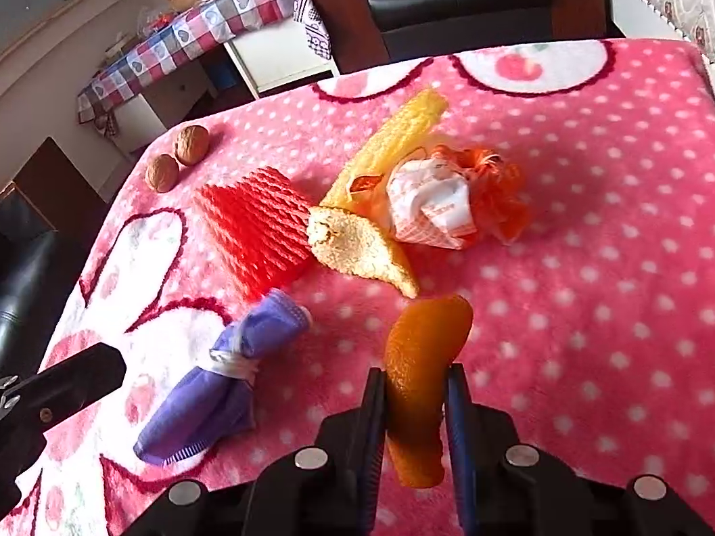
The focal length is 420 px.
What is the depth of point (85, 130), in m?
1.432
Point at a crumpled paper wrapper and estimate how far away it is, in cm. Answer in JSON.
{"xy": [431, 209], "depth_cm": 16.6}
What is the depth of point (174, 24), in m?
1.155
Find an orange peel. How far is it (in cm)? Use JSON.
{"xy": [421, 378], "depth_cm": 11.6}
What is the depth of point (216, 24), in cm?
116.8
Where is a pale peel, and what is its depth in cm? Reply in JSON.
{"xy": [364, 253], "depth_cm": 19.5}
